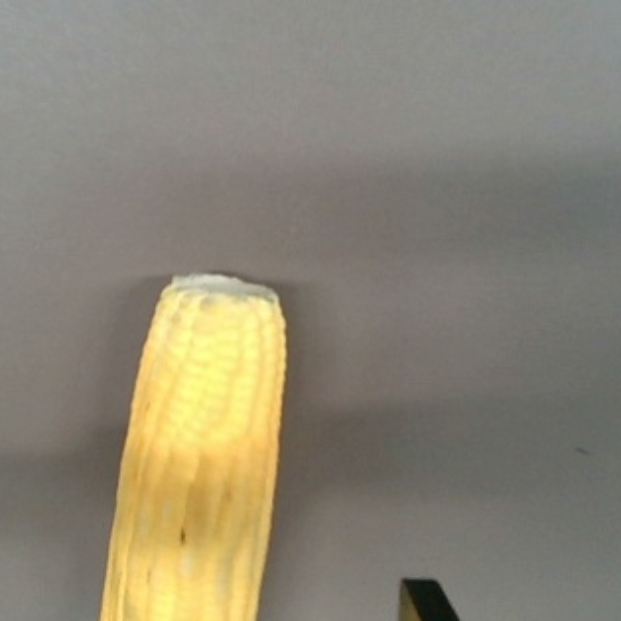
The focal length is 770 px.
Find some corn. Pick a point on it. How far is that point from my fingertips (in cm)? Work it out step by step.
Where the fingertips would meet: at (181, 596), depth ~ 16.4 cm
Corn: at (190, 541), depth ~ 21.6 cm
Ahead = object depth - fingertip depth = 21.6 - 16.4 = 5.2 cm
Right of the fingertips ~ -0.1 cm
Down from the fingertips ~ 0.3 cm
Total distance = sqrt(ahead**2 + right**2 + down**2) = sqrt(5.2**2 + (-0.1)**2 + 0.3**2) = 5.2 cm
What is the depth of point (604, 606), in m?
0.277
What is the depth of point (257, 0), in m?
0.218
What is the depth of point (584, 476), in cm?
26.2
